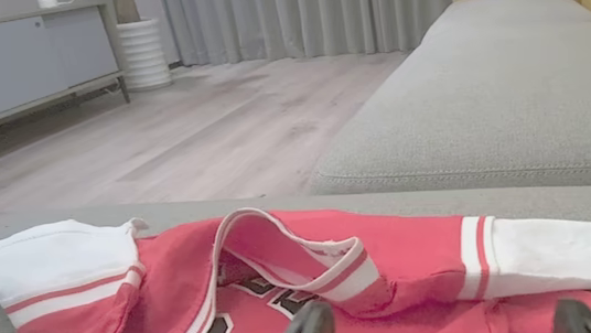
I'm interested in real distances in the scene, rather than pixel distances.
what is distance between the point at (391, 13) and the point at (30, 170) My estimate is 237.7 cm.
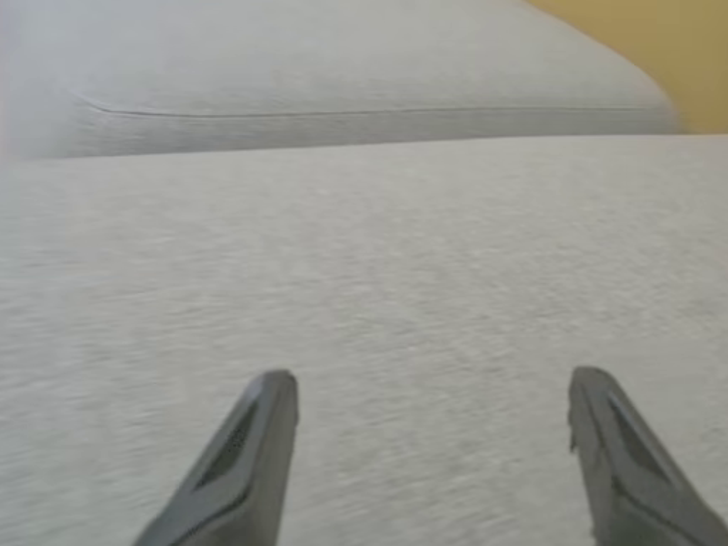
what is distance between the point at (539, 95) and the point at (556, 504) My estimate is 47.1 cm.
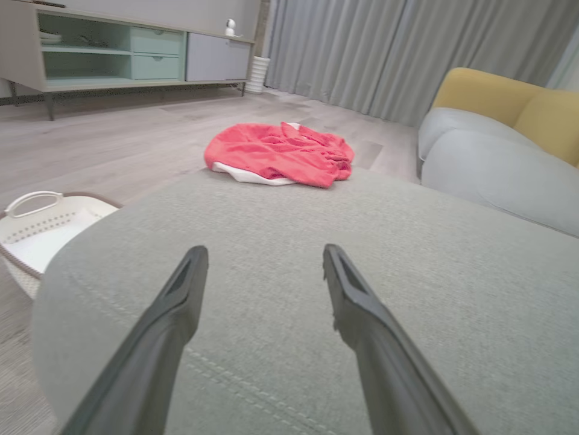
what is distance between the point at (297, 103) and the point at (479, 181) My estimate is 289.1 cm.
